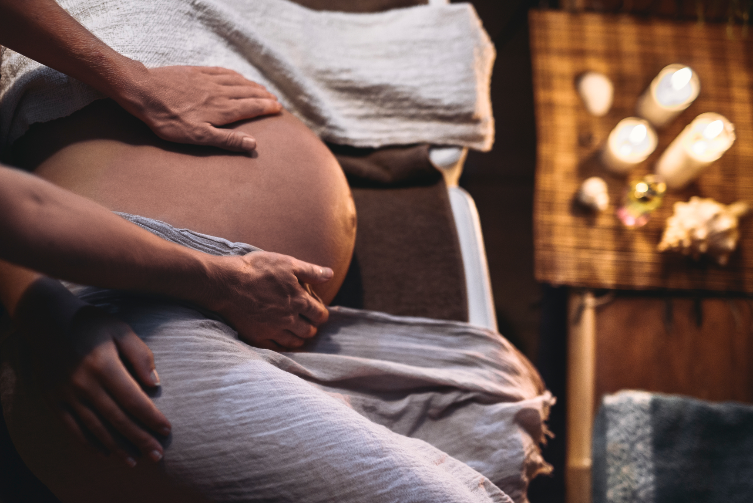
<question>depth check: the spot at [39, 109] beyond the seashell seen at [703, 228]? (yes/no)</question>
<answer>No.</answer>
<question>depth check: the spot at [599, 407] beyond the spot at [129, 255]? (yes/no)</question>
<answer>Yes.</answer>
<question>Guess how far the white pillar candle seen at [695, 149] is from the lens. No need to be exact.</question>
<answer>I'd estimate 73 centimeters.</answer>
